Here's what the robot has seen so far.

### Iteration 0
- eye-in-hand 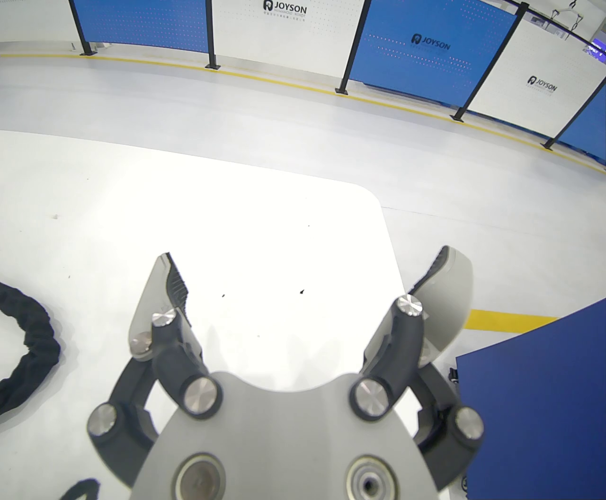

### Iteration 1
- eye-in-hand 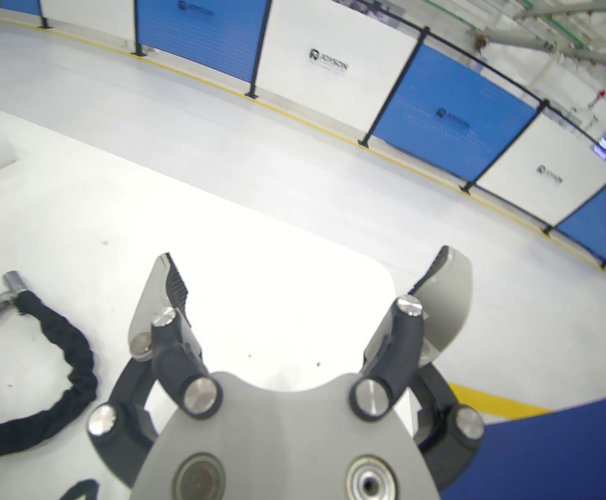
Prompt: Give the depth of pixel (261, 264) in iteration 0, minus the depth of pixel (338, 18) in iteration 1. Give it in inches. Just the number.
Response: -67.3

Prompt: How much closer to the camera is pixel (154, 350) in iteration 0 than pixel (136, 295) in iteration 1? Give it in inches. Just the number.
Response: 8.4

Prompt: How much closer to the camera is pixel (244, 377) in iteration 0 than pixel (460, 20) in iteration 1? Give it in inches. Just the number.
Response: 80.3

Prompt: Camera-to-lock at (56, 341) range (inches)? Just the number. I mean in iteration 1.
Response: 8.5

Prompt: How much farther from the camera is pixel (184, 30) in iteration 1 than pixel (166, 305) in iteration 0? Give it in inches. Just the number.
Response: 86.0

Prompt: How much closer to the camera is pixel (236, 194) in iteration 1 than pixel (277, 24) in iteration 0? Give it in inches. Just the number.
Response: 24.1

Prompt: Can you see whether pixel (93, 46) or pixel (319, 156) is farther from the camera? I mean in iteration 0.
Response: pixel (93, 46)

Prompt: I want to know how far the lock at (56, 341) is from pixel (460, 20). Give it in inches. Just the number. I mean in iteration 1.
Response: 157.8

